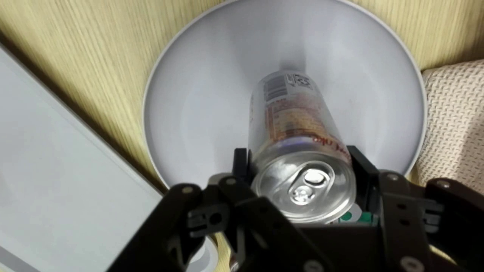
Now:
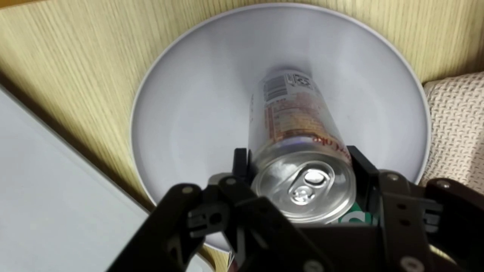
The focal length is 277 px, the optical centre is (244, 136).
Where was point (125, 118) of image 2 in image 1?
[137, 98]
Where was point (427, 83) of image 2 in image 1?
[425, 71]
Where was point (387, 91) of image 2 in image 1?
[388, 77]
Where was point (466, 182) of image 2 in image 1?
[457, 164]
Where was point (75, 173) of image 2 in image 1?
[86, 151]
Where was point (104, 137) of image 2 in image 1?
[117, 116]
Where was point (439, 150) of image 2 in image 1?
[434, 134]
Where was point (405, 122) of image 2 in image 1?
[404, 107]
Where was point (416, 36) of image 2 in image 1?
[417, 26]
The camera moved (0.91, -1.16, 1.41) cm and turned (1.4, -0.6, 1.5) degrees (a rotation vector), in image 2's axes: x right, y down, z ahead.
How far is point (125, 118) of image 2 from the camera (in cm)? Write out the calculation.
In image 1: (137, 98)
Lens distortion: small
Corrected for the turn = (137, 98) rotated by (-1.4, 0.6, -1.5) degrees = (140, 108)
Shift in x = 140 - 125 = 15 px
Pixels from centre = 140 - 244 = -104 px
Depth = (focal length * move right - pixels from centre * move ahead) / shift = (277 * 0.91 - (-104) * 1.41) / 15 = (252.07 - (-146.64)) / 15 = 398.71 / 15 = 26.6 cm
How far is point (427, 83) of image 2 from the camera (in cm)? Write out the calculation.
In image 1: (425, 71)
Lens distortion: small
Corrected for the turn = (425, 71) rotated by (-1.4, 0.6, -1.5) degrees = (426, 73)
Shift in y = 73 - 83 = -10 px
Pixels from centre = 73 - 136 = -63 px
Depth = (focal length * move down - pixels from centre * move ahead) / shift = (277 * (-1.16) - (-63) * 1.41) / (-10) = (-321.32 - (-88.83)) / (-10) = -232.49 / (-10) = 23.2 cm
